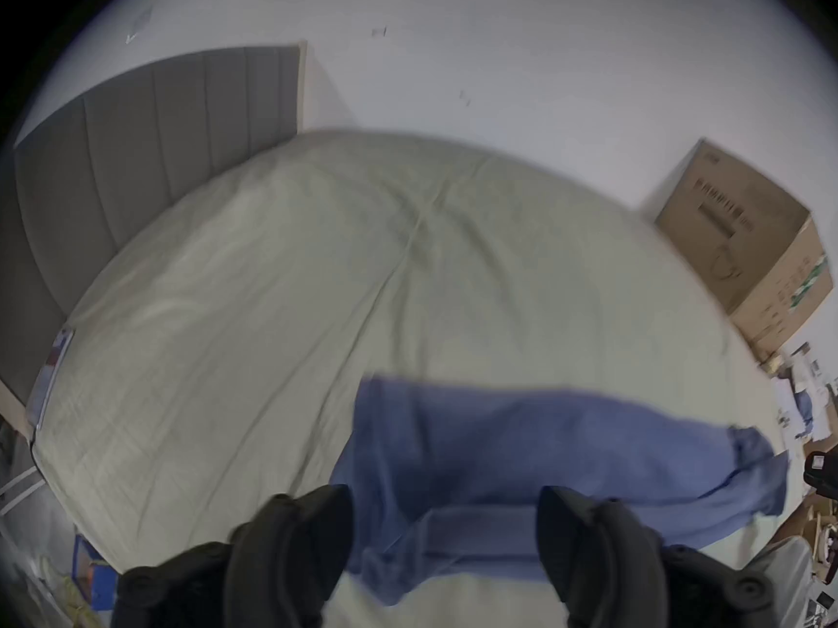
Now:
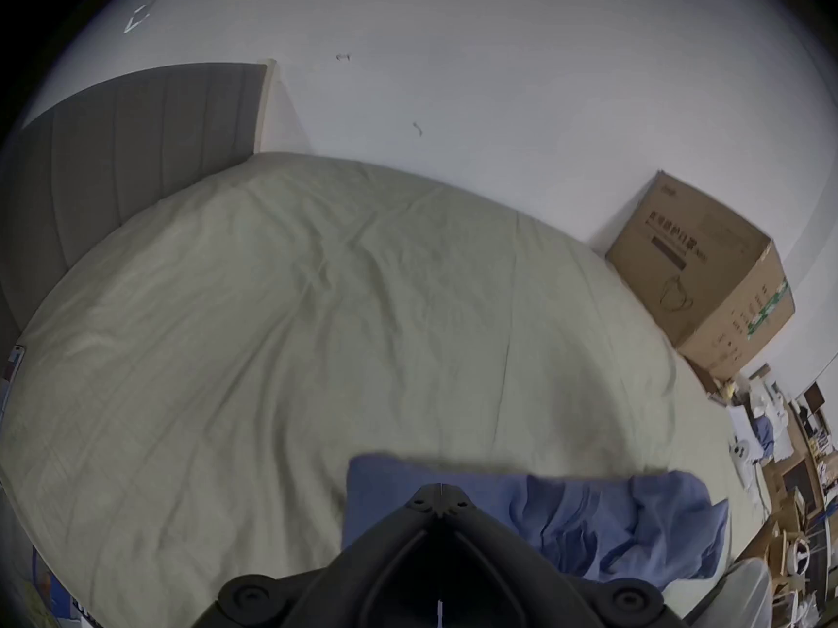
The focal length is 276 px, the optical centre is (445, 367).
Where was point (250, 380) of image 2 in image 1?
[378, 324]
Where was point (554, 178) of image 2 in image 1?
[602, 146]
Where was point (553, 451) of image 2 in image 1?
[653, 397]
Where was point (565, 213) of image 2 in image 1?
[615, 180]
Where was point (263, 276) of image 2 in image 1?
[362, 232]
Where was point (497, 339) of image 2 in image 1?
[588, 294]
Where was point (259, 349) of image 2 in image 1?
[380, 296]
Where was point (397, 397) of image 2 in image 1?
[522, 339]
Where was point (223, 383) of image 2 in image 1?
[347, 329]
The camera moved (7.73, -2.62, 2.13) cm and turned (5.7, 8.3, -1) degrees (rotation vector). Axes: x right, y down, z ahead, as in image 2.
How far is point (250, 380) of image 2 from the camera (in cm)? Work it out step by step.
Match in image 1: (378, 324)
Lens distortion: too large to triangulate
Depth: about 19.8 cm
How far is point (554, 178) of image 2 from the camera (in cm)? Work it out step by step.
Match in image 1: (602, 146)
Lens distortion: too large to triangulate
Depth: about 82.9 cm
